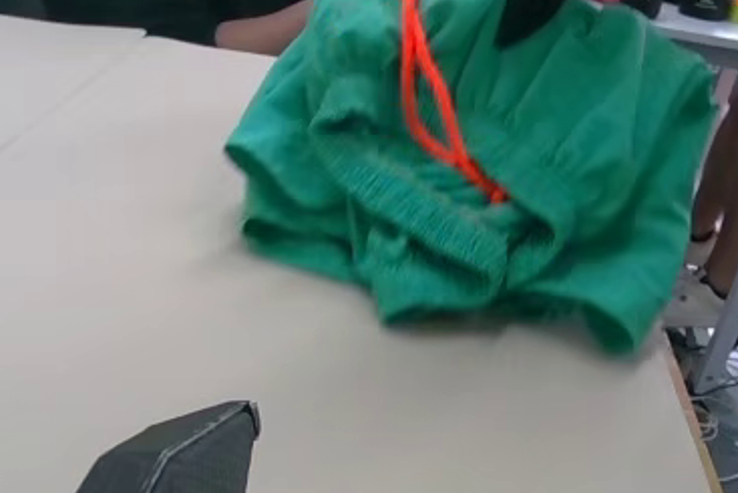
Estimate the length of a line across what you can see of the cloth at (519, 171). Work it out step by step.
Physical size ≈ 22.7 cm
Edge pixels: (289, 48), (681, 259)
Apparent size = √((681 − 289)² + (259 − 48)²) = 445 px
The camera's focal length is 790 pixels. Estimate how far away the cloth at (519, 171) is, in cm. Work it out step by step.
Distance from the camera = focal length × physical size / apparent size = 790 × 22.7 / 445 = 40.3 cm
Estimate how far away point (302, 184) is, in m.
0.387
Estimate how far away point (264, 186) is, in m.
0.393
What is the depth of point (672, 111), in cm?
37.8
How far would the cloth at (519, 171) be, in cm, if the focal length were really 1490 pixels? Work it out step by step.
Distance from the camera = focal length × physical size / apparent size = 1490 × 22.7 / 445 = 76.0 cm
